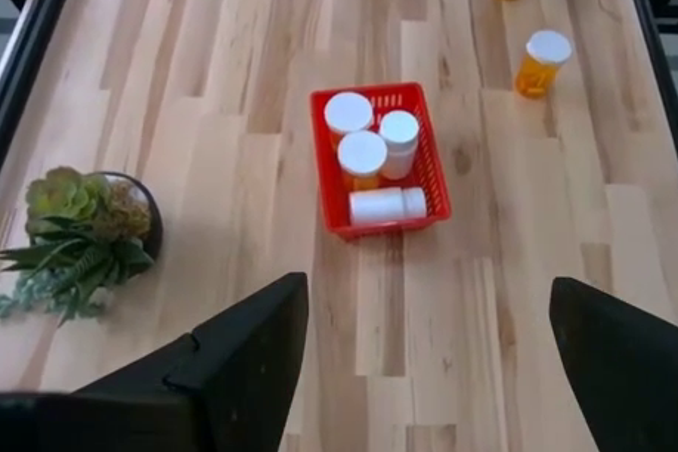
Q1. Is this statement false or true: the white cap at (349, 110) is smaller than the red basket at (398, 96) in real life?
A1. true

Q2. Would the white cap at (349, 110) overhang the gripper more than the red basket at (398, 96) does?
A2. no

